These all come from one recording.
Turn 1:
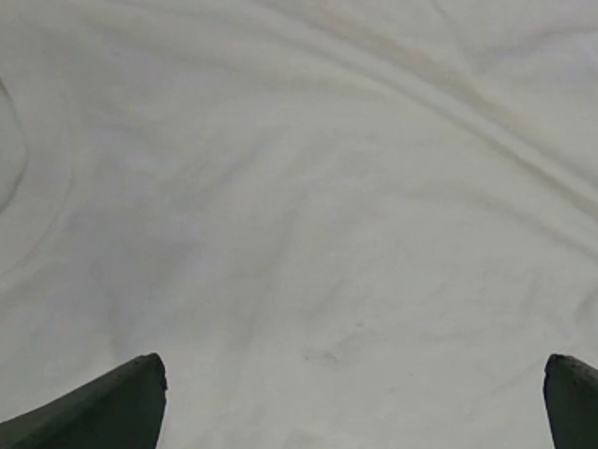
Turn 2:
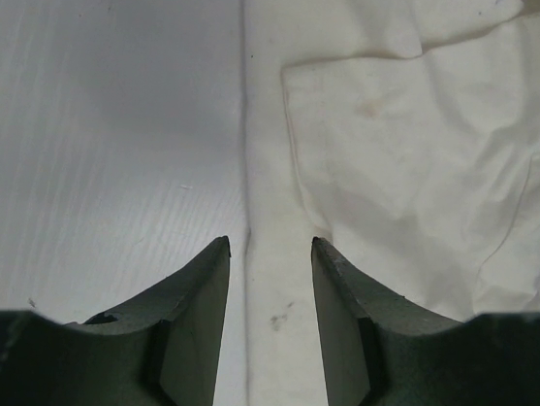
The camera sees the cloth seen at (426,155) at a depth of twenty-two centimetres.
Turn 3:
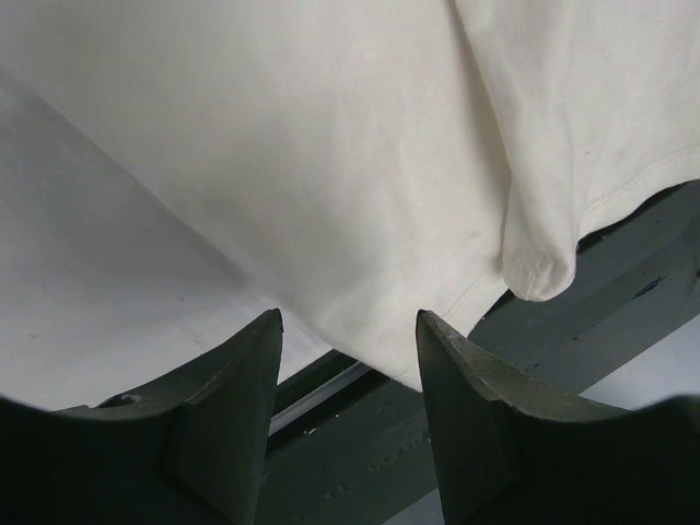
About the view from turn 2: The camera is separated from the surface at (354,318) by seven centimetres.
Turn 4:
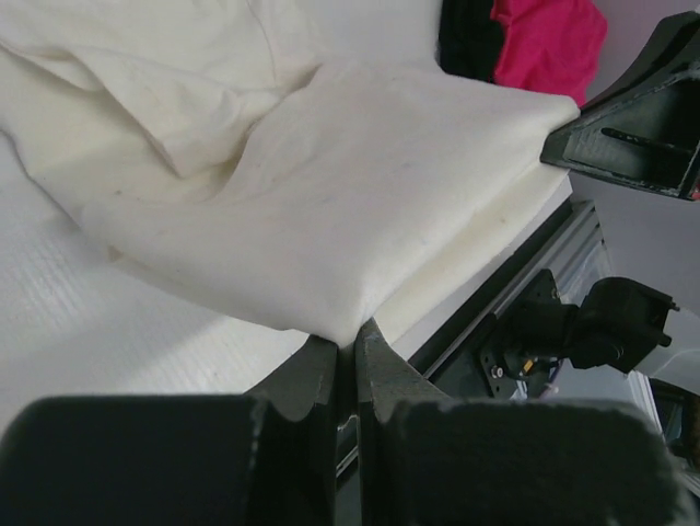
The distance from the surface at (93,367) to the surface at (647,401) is eighty centimetres.
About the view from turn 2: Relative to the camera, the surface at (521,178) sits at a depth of twenty-five centimetres.
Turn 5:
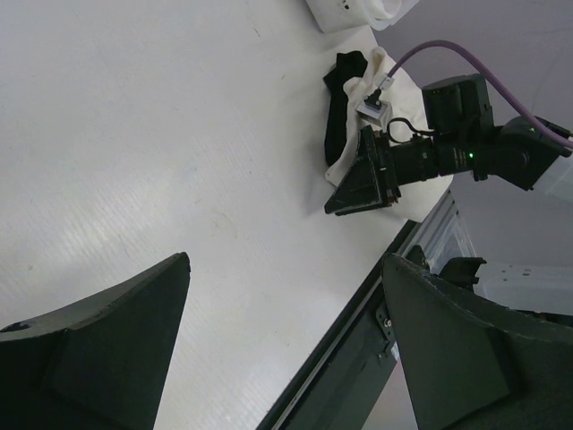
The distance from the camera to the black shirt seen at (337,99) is fifty-five centimetres.
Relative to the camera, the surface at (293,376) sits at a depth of forty-seven centimetres.
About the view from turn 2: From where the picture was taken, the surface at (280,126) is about nineteen centimetres away.
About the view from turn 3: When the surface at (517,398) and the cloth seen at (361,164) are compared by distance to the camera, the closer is the surface at (517,398).
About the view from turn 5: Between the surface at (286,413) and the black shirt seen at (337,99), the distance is forty-six centimetres.
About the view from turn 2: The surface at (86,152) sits eighteen centimetres from the camera.
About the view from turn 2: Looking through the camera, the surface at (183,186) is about nineteen centimetres away.
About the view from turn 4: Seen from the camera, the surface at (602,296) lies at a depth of forty-three centimetres.
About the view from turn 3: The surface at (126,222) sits twelve centimetres from the camera.
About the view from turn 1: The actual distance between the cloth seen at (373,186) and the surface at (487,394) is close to fourteen centimetres.
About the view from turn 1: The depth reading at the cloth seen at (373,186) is thirty-five centimetres.
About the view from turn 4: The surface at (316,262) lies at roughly fourteen centimetres from the camera.
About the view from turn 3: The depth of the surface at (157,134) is eleven centimetres.
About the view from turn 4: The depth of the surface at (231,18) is thirty-one centimetres.
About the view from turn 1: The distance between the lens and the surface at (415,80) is thirty-five centimetres.
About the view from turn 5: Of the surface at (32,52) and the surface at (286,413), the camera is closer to the surface at (32,52).
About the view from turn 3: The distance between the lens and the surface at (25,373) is fourteen centimetres.
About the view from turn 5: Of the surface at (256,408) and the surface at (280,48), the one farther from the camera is the surface at (280,48).
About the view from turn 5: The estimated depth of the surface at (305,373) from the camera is forty-nine centimetres.
